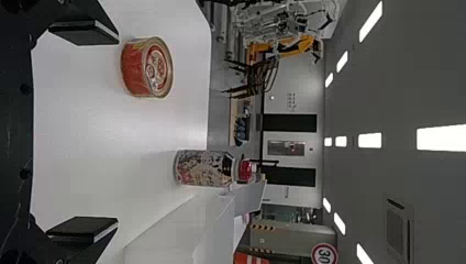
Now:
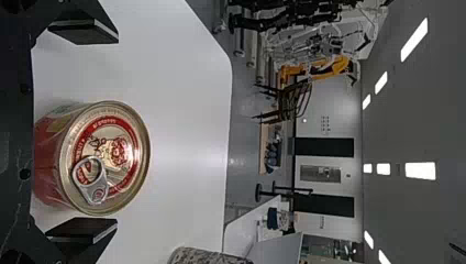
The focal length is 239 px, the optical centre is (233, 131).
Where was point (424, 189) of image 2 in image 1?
[373, 157]
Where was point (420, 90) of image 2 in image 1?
[373, 69]
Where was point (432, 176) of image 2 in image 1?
[379, 145]
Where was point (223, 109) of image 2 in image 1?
[205, 63]
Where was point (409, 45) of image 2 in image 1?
[366, 27]
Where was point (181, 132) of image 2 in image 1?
[180, 72]
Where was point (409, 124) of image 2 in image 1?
[363, 100]
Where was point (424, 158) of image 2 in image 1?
[373, 130]
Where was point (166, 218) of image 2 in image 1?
[173, 126]
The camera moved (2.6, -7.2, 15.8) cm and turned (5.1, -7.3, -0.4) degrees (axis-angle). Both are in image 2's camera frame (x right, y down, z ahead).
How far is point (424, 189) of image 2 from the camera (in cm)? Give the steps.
In image 1: (373, 157)
Lens distortion: small
Without the rotation = (373, 157) rotated by (-5.1, 7.3, 0.4) degrees = (420, 183)
Disparity in y = 183 - 189 = -6 px, too small to triangulate
Depth by eye: about 395.5 cm
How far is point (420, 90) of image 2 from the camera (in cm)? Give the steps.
In image 1: (373, 69)
Lens distortion: small
Without the rotation = (373, 69) rotated by (-5.1, 7.3, 0.4) degrees = (414, 88)
Disparity in x = 414 - 420 = -6 px, too small to triangulate
Depth by eye: about 416.0 cm
